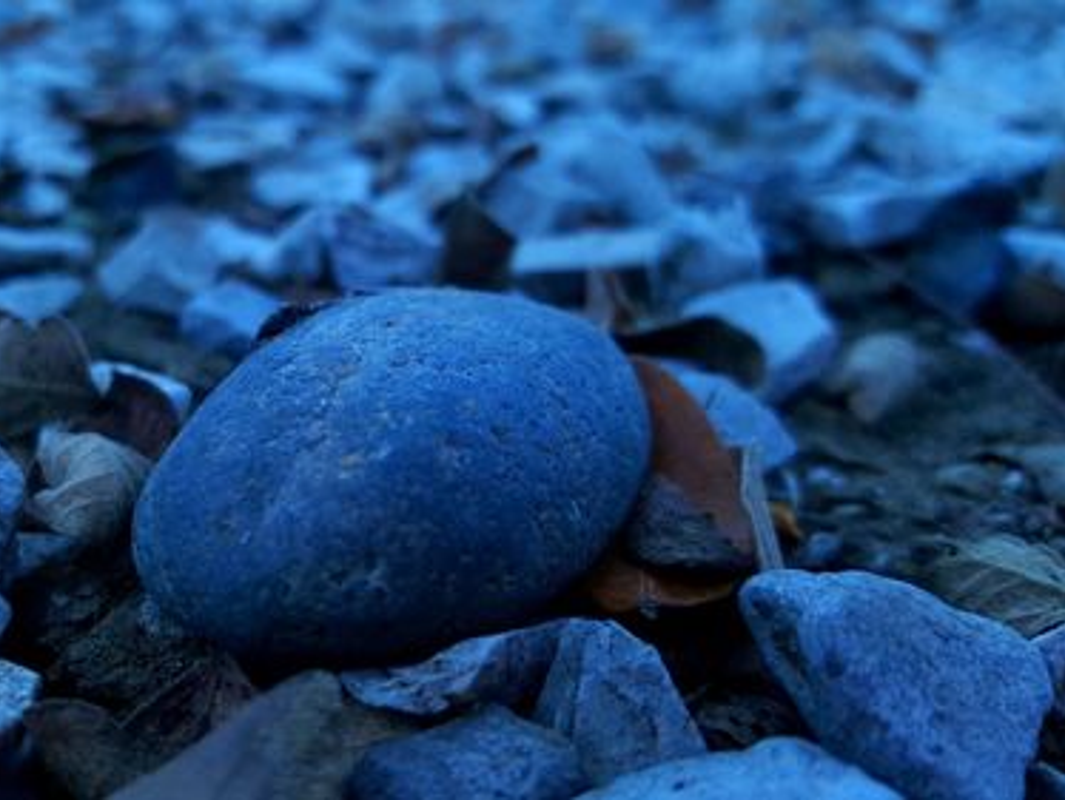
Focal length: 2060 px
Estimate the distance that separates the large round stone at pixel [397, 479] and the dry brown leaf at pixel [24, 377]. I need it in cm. Around 10 centimeters
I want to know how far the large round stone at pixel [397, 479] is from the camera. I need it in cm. Around 30 centimeters
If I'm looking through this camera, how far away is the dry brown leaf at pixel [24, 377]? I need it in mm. Around 378 millimeters
